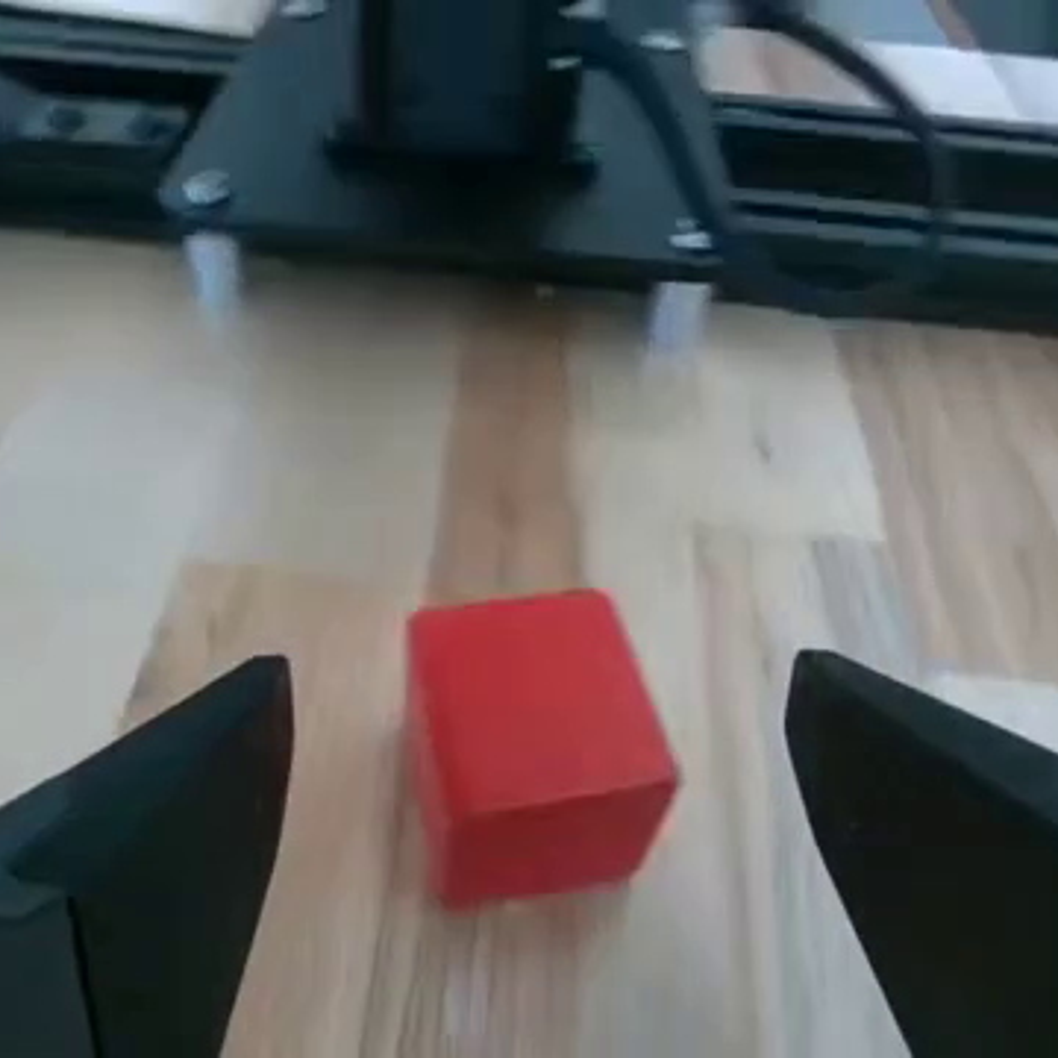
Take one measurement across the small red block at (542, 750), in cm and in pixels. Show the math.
True size ~ 4.0 cm
Endpoints: (522, 597), (561, 891)
Size in the image = sqrt((561 - 522)**2 + (891 - 597)**2) = 297 px
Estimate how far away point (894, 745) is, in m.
0.084
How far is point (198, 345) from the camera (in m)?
0.207
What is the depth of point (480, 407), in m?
0.195
